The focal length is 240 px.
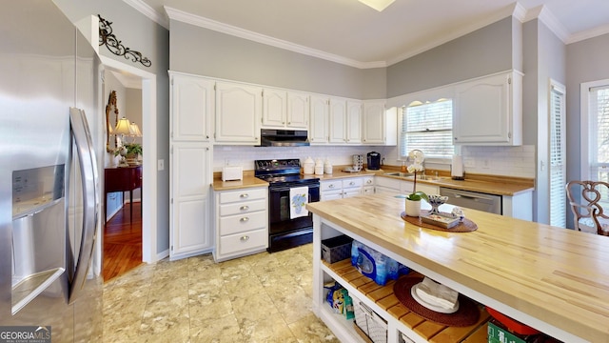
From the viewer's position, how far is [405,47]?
12.0 ft

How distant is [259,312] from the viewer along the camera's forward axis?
1.93 m

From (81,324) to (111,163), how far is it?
4213mm

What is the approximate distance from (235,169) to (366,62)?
3001 millimetres

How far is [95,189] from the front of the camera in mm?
942

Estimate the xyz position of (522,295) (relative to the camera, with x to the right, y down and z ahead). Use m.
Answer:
(0.64, 0.37, 0.70)

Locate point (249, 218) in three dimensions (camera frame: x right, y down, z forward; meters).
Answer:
(-0.66, 0.57, 2.88)

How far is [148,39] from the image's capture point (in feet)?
8.63

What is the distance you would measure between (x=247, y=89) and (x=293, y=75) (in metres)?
0.83

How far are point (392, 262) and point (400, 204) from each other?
52 centimetres

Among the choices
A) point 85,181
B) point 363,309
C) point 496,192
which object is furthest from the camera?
point 496,192

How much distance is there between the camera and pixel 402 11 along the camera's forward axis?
272 cm

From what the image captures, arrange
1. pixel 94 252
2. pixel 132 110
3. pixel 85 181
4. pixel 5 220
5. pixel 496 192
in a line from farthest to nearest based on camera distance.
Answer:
pixel 132 110 → pixel 496 192 → pixel 94 252 → pixel 85 181 → pixel 5 220

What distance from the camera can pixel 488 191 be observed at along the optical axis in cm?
248

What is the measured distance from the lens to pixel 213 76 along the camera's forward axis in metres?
2.95

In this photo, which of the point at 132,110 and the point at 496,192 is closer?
the point at 496,192

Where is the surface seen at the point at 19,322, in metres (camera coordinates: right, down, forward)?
(-0.76, 0.40, 0.64)

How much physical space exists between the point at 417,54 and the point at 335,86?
1.33 metres

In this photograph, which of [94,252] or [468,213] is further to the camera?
[468,213]

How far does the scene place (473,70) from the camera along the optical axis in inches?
119

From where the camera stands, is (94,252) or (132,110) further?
(132,110)

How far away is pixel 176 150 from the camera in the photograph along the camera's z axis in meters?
2.71

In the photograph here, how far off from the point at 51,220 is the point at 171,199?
205 centimetres
